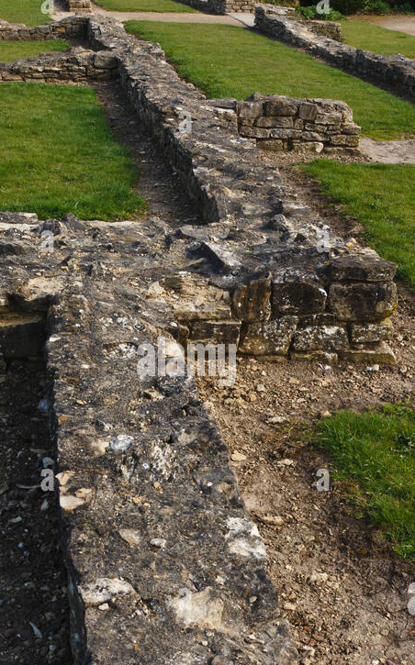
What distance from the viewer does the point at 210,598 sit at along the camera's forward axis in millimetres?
3133

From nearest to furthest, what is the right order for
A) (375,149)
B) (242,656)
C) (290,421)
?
1. (242,656)
2. (290,421)
3. (375,149)

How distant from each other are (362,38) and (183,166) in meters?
16.3

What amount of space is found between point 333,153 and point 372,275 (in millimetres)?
6620

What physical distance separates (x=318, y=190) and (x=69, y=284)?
17.5ft

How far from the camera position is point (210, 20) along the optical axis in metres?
26.8

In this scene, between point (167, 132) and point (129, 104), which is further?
point (129, 104)

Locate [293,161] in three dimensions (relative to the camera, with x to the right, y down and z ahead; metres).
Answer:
(1.27, -2.52, 12.01)

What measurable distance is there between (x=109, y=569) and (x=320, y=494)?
1813 millimetres

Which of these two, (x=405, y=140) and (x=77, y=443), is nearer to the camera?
(x=77, y=443)

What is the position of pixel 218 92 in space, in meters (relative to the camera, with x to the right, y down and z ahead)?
(0.20, -4.32, 14.67)

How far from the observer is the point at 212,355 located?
6.00 metres

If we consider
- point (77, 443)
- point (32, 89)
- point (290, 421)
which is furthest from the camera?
point (32, 89)

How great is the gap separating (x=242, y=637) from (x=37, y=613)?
1.17 meters

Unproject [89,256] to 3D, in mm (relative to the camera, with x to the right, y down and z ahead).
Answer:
(-973, -619, 6522)

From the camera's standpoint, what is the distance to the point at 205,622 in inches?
119

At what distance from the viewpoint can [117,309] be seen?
18.4 feet

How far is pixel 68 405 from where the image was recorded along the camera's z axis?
439 centimetres

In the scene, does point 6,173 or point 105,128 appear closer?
point 6,173

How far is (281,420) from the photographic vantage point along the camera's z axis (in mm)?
5459

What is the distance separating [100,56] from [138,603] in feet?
50.4

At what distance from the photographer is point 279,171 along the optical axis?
11367 millimetres

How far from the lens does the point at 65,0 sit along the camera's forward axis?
29397mm
